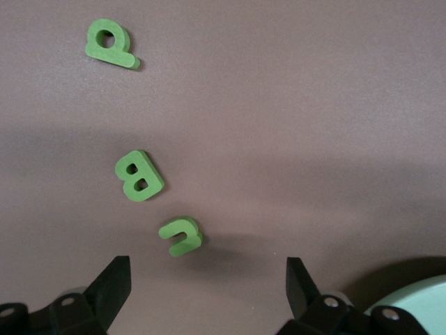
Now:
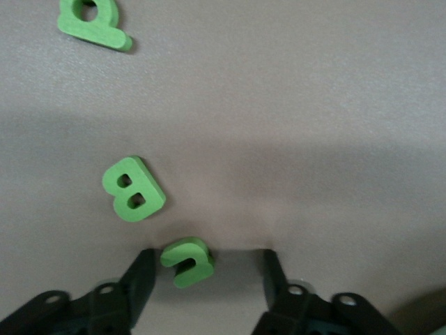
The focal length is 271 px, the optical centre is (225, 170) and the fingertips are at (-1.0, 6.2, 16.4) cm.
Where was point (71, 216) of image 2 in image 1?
[90, 197]
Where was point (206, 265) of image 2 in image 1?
[195, 238]
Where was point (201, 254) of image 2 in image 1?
[191, 229]
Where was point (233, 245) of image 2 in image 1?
[219, 223]
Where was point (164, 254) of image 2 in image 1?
[161, 228]
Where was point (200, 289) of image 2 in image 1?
[191, 258]
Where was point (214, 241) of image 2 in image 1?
[202, 219]
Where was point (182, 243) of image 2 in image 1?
[176, 220]
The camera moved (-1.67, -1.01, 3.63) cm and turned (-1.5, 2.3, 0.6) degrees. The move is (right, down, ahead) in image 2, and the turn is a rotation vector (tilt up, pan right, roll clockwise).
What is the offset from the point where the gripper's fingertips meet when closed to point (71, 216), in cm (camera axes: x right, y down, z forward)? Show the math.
Match in image 1: (90, 197)
Lens distortion: small
Without the rotation = (90, 197) rotated by (1.5, -2.3, -0.6) degrees = (77, 192)
Parallax in y = 192 − 216 = -24 px
Pixels from centre = 192 − 170 = 22 px
Depth = (focal length × move down − pixels from centre × move ahead) / parallax = (271 × (-1.01) − 22 × 3.63) / (-24) = (-273.71 − 79.86) / (-24) = -353.57 / (-24) = 14.7 cm
Right of the camera = (x − centre x) × depth / focal length = (71 − 225) × 14.7 / 271 = -8.4 cm
Down from the camera = (y − centre y) × depth / focal length = (216 − 170) × 14.7 / 271 = 2.5 cm
From the fingertips = (right, down, depth) − fingertips = (-8.4, 2.5, 14.7) − (-1.0, 6.2, 16.4) = (-7.4, -3.7, -1.7) cm
Between the fingers? no
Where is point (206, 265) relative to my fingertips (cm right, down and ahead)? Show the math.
Match in image 1: (195, 238)
Lens distortion: small
Without the rotation = (195, 238) rotated by (1.5, -2.3, -0.6) degrees = (185, 231)
Parallax in y = 231 − 265 = -34 px
Pixels from centre = 231 − 170 = 61 px
Depth = (focal length × move down − pixels from centre × move ahead) / parallax = (271 × (-1.01) − 61 × 3.63) / (-34) = (-273.71 − 221.43) / (-34) = -495.14 / (-34) = 14.6 cm
Right of the camera = (x − centre x) × depth / focal length = (206 − 225) × 14.6 / 271 = -1.0 cm
Down from the camera = (y − centre y) × depth / focal length = (265 − 170) × 14.6 / 271 = 5.1 cm
From the fingertips = (right, down, depth) − fingertips = (-1.0, 5.1, 14.6) − (-1.0, 6.2, 16.4) = (0.0, -1.1, -1.8) cm
Between the fingers? maybe
